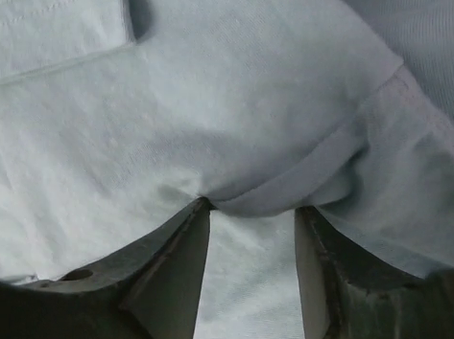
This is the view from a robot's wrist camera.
To center on the cloth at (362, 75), the arm must translate right.
The distance between the camera and the cloth comes out to 12 centimeters.
